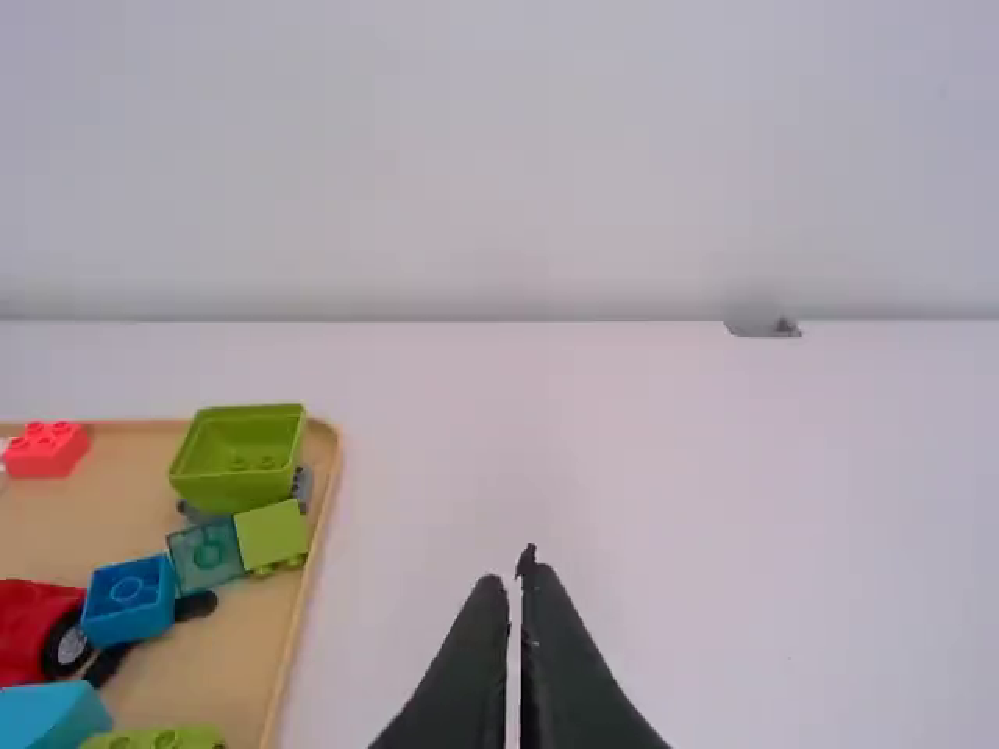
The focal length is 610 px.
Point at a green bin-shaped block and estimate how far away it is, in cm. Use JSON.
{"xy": [239, 450], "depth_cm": 36.8}
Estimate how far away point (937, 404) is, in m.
0.465
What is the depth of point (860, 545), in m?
0.347
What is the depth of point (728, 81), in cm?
49.3
